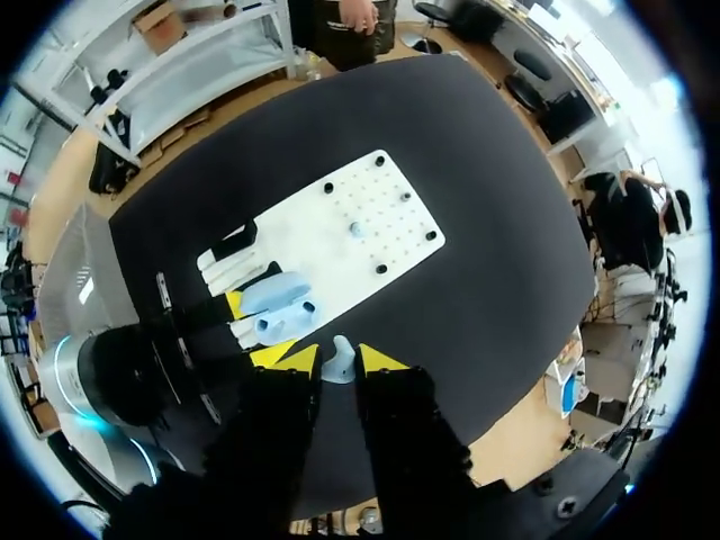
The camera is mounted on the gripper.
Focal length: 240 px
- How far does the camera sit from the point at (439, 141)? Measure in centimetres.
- 32.4 cm
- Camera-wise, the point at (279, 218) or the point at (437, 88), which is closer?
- The point at (279, 218)
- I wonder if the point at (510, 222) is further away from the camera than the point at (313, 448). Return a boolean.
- True
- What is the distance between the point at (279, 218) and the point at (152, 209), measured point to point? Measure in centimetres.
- 22.8 cm
